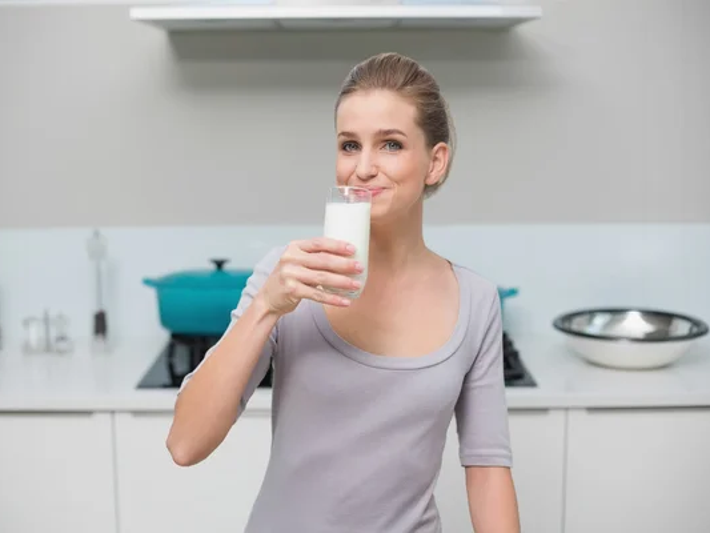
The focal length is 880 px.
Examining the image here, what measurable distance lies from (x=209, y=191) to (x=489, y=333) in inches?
55.2

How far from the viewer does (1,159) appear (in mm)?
2679

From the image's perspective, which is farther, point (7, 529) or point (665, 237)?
point (665, 237)

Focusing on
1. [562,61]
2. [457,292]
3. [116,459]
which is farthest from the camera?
[562,61]

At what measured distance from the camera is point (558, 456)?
2.18 meters

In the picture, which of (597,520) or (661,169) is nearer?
(597,520)

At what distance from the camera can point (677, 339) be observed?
7.54 ft

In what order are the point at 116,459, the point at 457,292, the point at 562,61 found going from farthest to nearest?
the point at 562,61 → the point at 116,459 → the point at 457,292

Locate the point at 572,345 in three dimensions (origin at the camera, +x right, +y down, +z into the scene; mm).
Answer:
(591, 216, 2406)

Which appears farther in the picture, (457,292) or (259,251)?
(259,251)

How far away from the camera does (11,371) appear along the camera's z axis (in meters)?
2.37

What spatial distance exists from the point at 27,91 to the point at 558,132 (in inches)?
63.7

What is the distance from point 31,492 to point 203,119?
1174mm

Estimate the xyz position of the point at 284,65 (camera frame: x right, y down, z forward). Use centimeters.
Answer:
(-21, -60, 264)

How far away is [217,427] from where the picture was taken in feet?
4.30

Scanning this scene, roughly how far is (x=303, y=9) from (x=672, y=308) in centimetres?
147

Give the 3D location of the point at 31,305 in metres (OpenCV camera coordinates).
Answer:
(-1.01, 0.12, 2.73)

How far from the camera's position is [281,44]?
8.63ft

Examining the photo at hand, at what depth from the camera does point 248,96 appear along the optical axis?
8.71ft

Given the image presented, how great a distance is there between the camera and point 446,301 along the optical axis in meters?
1.53

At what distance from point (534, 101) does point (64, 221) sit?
1.49 metres

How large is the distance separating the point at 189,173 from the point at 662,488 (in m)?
1.60

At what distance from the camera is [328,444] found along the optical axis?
1.40 metres
